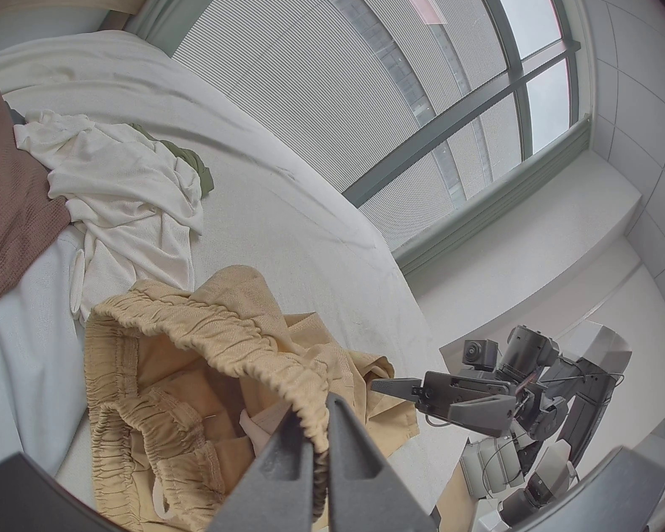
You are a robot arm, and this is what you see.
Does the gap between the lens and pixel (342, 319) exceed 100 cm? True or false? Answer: False
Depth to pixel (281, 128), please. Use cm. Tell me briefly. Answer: Looks like 106.4 cm.
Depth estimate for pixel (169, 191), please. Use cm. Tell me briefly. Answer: 19.2 cm or so.
